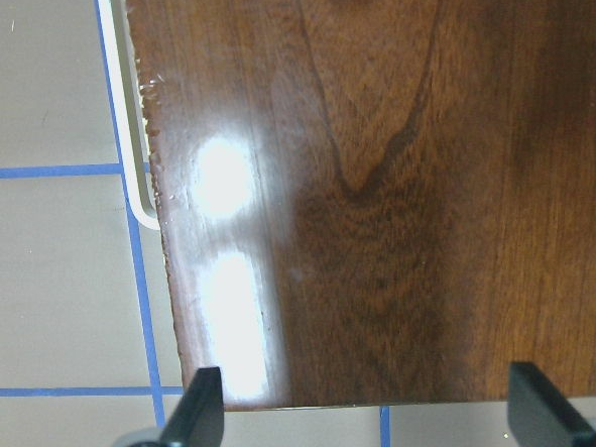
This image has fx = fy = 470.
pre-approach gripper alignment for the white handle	left: 13.4cm, up: 14.9cm
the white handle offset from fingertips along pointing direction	12.2cm
